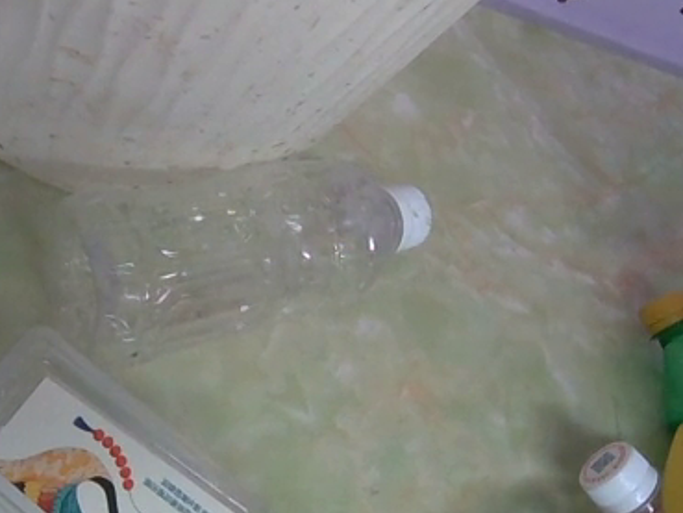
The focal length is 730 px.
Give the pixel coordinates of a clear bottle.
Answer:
(239, 252)

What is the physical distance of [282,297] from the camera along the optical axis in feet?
0.889

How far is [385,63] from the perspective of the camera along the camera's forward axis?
247 mm

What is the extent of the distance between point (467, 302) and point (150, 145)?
198 mm

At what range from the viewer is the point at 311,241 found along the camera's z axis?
0.272m

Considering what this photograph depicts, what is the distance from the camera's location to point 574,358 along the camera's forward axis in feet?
1.355

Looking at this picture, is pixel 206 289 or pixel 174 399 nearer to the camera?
pixel 206 289

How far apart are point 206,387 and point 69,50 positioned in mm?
139

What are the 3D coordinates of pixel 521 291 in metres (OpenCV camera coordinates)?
(0.099, 0.019, 0.413)

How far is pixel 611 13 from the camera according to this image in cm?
61.9

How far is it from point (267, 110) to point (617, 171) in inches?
14.00

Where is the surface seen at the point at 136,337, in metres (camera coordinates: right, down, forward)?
(-0.065, 0.026, 0.230)

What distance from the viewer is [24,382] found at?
191 millimetres

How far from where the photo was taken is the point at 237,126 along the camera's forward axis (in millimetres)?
252

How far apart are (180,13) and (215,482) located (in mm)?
133

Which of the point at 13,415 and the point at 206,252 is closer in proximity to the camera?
the point at 13,415

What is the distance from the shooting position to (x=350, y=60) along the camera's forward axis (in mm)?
230

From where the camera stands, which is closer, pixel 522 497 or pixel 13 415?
pixel 13 415
